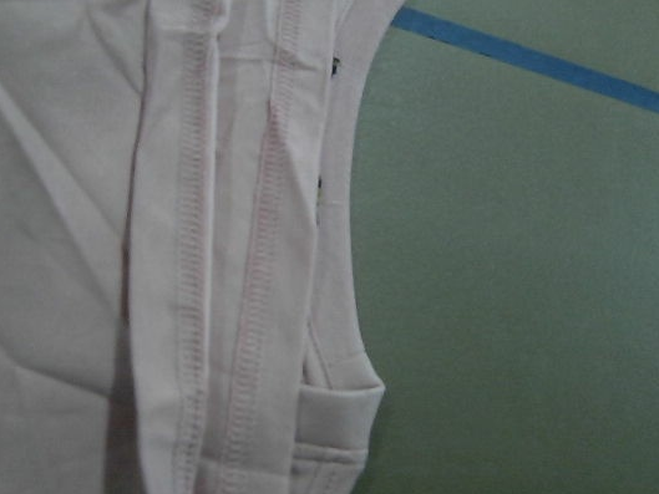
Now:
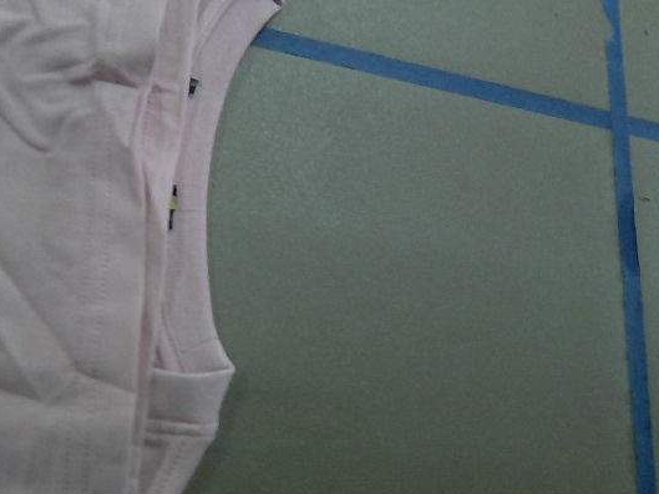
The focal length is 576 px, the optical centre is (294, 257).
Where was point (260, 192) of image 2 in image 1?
[404, 188]
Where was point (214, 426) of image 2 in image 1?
[365, 452]
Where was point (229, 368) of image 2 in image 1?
[379, 387]
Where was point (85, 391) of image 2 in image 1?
[230, 409]
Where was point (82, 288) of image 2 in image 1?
[224, 290]
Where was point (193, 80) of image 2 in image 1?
[335, 59]
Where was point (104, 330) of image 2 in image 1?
[248, 339]
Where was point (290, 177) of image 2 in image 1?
[433, 173]
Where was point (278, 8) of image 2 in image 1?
out of view
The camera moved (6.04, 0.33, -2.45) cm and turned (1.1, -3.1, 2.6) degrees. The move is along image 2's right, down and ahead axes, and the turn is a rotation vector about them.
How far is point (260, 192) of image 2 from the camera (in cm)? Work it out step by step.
Match in image 1: (404, 188)
Lens distortion: small
Without the rotation = (404, 188) rotated by (-1.1, 3.1, -2.6) degrees = (433, 193)
Shift in x = 433 - 260 = 173 px
Pixels from centre = 433 - 294 = 139 px
Depth = (focal length × move right - pixels from centre × move ahead) / shift = (576 × 6.04 - 139 × (-2.45)) / 173 = (3479.04 - (-340.55)) / 173 = 3819.59 / 173 = 22.1 cm
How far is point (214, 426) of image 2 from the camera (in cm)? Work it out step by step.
Match in image 1: (365, 452)
Lens distortion: small
Without the rotation = (365, 452) rotated by (-1.1, 3.1, -2.6) degrees = (407, 462)
Shift in x = 407 - 214 = 193 px
Pixels from centre = 407 - 294 = 113 px
Depth = (focal length × move right - pixels from centre × move ahead) / shift = (576 × 6.04 - 113 × (-2.45)) / 193 = (3479.04 - (-276.85)) / 193 = 3755.89 / 193 = 19.5 cm
